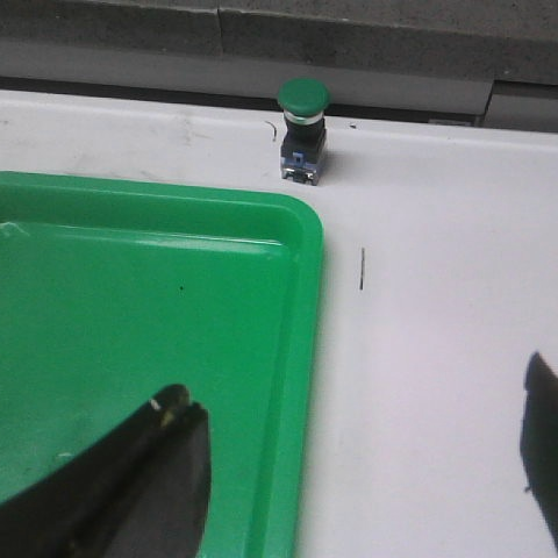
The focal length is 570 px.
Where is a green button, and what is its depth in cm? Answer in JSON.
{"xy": [302, 95], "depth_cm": 41.4}
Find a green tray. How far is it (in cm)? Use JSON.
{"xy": [124, 290], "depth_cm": 39.1}
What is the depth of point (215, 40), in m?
0.451
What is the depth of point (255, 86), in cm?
50.5
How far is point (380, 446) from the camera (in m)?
0.340
